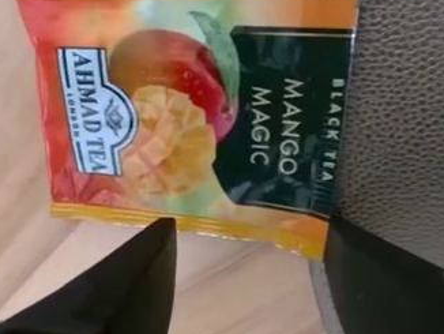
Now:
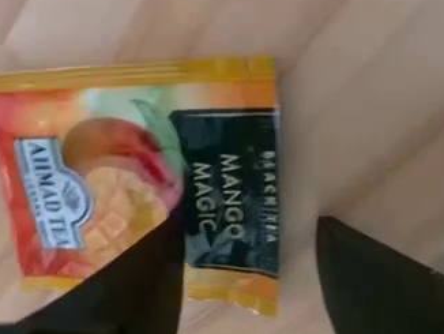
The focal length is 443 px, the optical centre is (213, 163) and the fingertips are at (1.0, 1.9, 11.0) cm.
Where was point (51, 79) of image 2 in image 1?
out of view
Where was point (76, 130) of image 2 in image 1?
[127, 42]
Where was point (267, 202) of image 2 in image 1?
[329, 136]
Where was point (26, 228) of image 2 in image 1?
[61, 148]
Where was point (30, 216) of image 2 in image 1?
[67, 135]
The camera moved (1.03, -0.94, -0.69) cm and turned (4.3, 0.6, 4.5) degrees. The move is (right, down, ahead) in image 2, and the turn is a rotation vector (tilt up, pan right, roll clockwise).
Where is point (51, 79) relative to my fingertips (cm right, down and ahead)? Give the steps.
Same point in image 1: out of view, so can't triangulate
Depth by eye ~ 9.8 cm
Right of the camera = (x - centre x) * depth / focal length = (51 - 213) * 9.8 / 443 = -3.6 cm
Down from the camera = (y - centre y) * depth / focal length = (79 - 163) * 9.8 / 443 = -1.9 cm
Offset = (right, down, depth) - fingertips = (-3.6, -1.9, 9.8) - (1.0, 1.9, 11.0) = (-4.6, -3.8, -1.2) cm
Between the fingers? no
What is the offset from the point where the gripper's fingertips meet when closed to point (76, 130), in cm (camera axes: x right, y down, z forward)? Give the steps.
Same point in image 1: (127, 42)
Lens distortion: small
With the camera's turn undone = (127, 42) rotated by (-4.3, -0.6, -4.5) degrees = (116, 84)
Parallax in y = 84 - 130 = -46 px
Pixels from centre = 84 - 163 = -79 px
Depth = (focal length * move down - pixels from centre * move ahead) / parallax = (443 * (-0.94) - (-79) * (-0.69)) / (-46) = (-416.42 - 54.51) / (-46) = -470.93 / (-46) = 10.2 cm
Right of the camera = (x - centre x) * depth / focal length = (76 - 213) * 10.2 / 443 = -3.2 cm
Down from the camera = (y - centre y) * depth / focal length = (130 - 163) * 10.2 / 443 = -0.8 cm
Offset = (right, down, depth) - fingertips = (-3.2, -0.8, 10.2) - (1.0, 1.9, 11.0) = (-4.2, -2.7, -0.8) cm
Between the fingers? no
